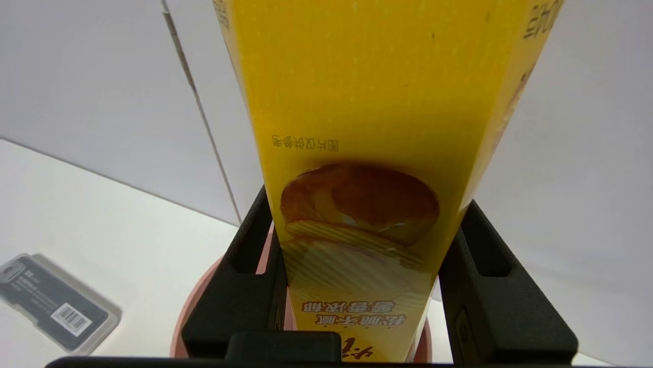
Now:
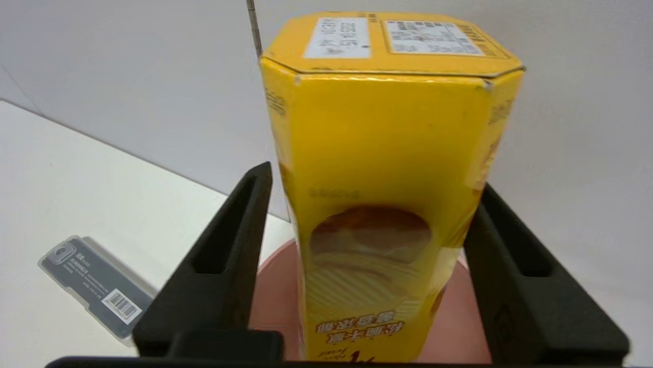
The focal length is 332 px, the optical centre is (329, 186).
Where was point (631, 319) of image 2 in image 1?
hidden
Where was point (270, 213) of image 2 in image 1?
[220, 219]
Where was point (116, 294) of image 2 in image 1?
[65, 308]
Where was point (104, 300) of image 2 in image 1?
[53, 315]
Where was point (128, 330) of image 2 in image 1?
[80, 341]
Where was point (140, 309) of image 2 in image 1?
[90, 321]
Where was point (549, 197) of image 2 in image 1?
hidden
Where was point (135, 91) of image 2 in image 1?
[80, 109]
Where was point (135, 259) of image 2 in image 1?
[88, 272]
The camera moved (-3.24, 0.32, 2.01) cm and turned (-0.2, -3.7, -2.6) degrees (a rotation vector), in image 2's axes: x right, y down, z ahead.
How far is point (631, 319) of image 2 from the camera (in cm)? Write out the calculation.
Same point in image 1: hidden, so can't triangulate
Depth ≈ 21.3 cm
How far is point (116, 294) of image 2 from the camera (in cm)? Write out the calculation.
Same point in image 1: (65, 308)
Lens distortion: small
Without the rotation = (65, 308) rotated by (0.2, 3.7, 2.6) degrees = (94, 290)
Parallax in x = 94 − 116 = -22 px
Pixels from centre = 94 − 329 = -235 px
Depth = (focal length × move right − pixels from centre × move ahead) ÷ parallax = (332 × (-3.24) − (-235) × 2.01) ÷ (-22) = (-1075.68 − (-472.35)) ÷ (-22) = -603.33 ÷ (-22) = 27.4 cm
